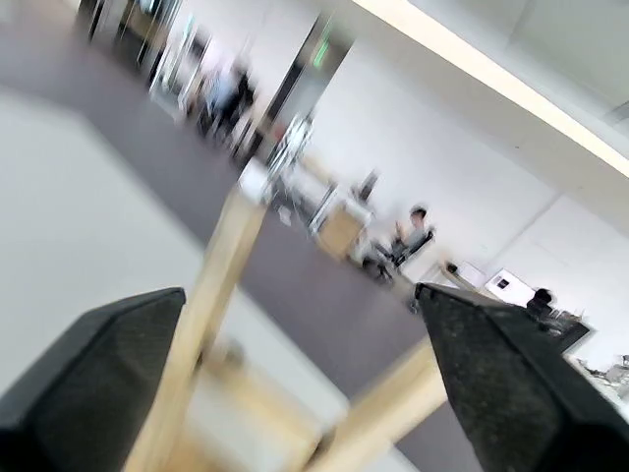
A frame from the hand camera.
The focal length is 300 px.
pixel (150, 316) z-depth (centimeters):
8.1
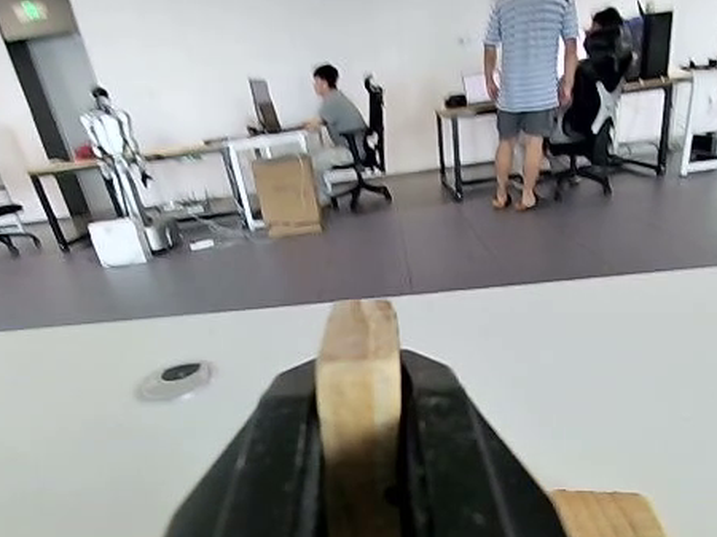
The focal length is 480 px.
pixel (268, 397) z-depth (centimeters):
7.4
